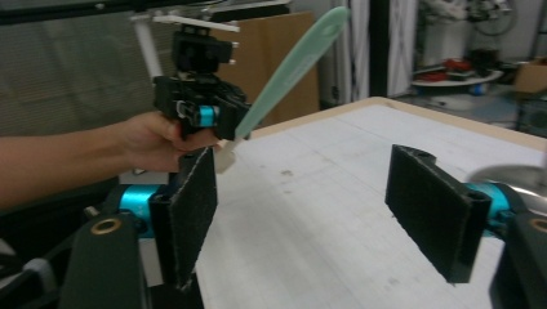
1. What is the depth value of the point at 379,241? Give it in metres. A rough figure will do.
It's roughly 0.30 m from the lens.
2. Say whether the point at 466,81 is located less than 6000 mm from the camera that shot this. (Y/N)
Y.
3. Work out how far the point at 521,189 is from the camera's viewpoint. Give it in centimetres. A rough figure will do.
The camera is 33 cm from the point at 521,189.
